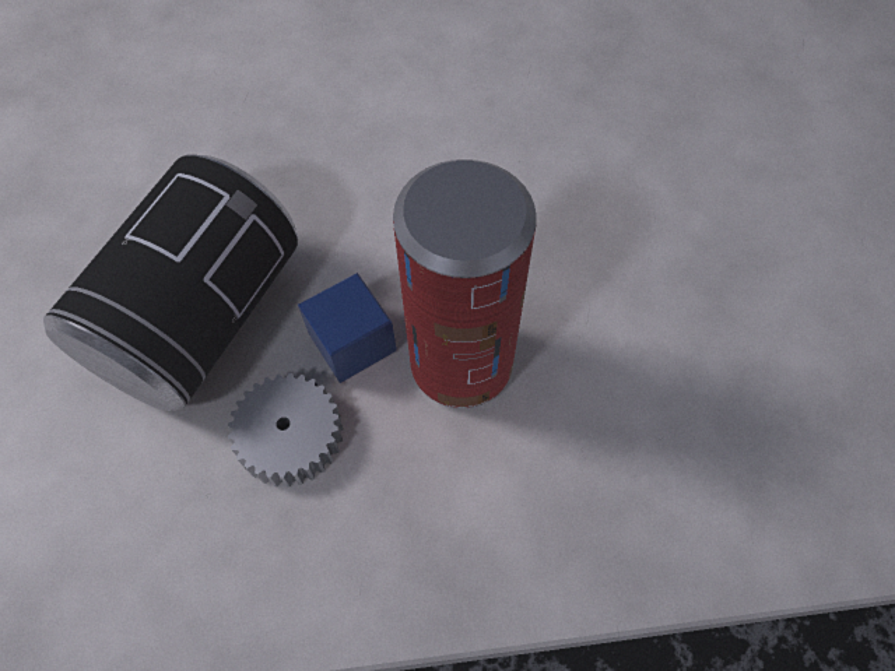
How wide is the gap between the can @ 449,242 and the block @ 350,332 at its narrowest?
0.8 cm.
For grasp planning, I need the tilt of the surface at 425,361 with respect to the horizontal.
90 degrees.
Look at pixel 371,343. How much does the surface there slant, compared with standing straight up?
1 degree.
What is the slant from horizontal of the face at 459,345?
90 degrees.
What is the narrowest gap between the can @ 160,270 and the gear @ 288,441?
1.9 cm.
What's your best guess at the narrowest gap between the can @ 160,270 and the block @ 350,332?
2.1 cm.
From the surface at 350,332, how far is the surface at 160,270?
9.0 cm.
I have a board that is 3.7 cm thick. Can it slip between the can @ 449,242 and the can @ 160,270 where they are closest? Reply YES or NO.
YES.
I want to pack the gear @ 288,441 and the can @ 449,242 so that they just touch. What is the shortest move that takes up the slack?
4.2 cm.
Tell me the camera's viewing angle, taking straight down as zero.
27 degrees.
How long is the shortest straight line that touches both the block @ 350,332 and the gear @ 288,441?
1.0 cm.
